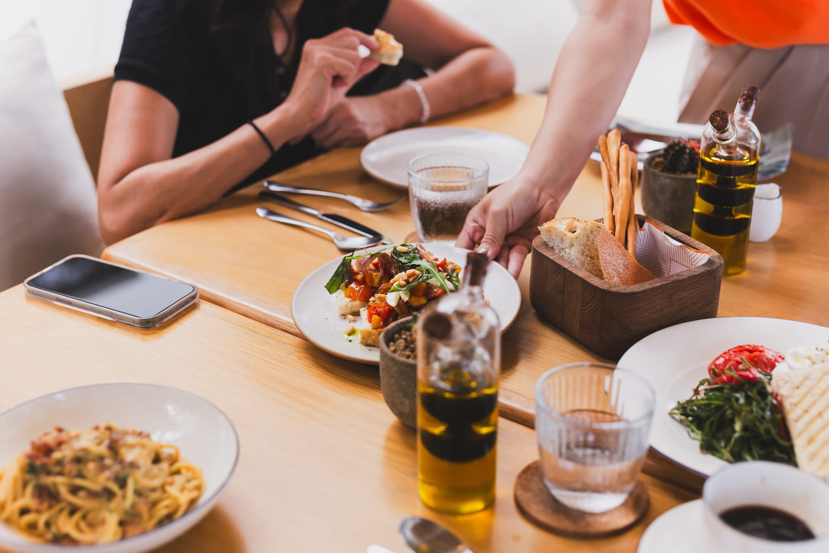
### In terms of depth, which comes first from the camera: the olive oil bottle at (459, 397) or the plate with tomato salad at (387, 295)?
the olive oil bottle

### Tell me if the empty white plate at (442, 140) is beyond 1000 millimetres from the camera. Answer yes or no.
yes

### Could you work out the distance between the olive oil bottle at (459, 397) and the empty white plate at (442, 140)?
approximately 695 millimetres

